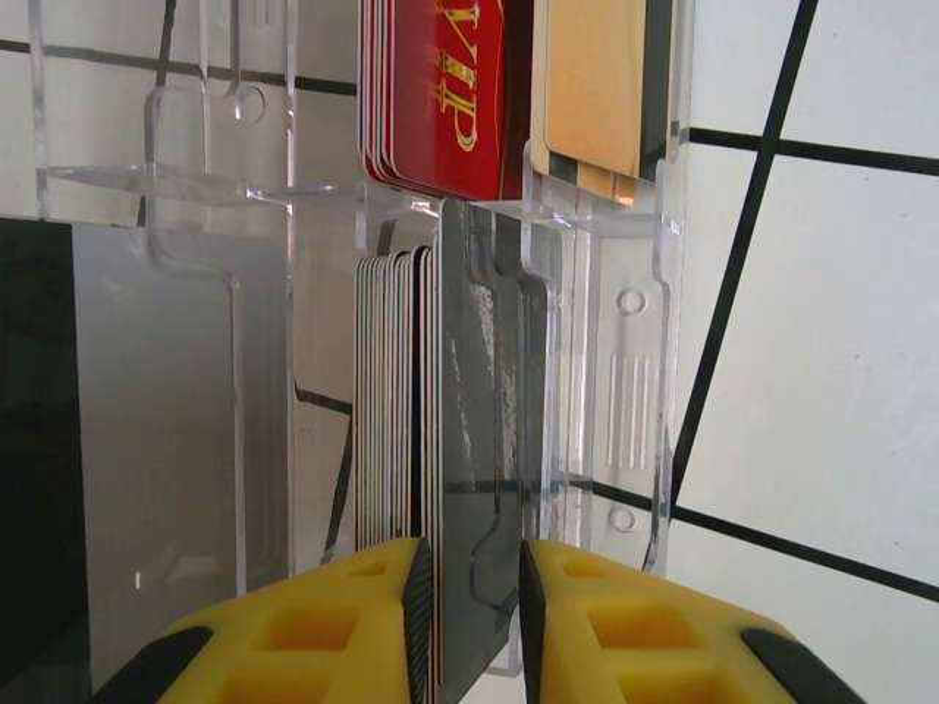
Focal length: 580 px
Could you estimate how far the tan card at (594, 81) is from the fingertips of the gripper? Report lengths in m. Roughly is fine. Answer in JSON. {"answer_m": 0.10}
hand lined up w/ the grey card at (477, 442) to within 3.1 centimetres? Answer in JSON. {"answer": true}
